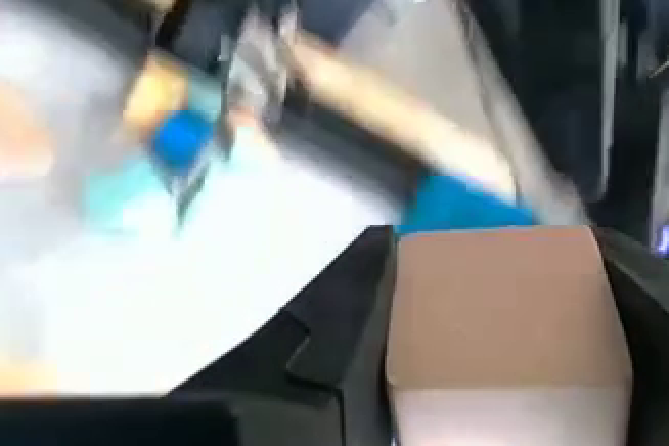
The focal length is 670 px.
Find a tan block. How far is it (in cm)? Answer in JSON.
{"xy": [502, 320], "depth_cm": 8.4}
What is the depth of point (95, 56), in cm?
47.9
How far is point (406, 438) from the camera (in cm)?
8.1
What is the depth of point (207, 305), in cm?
38.8
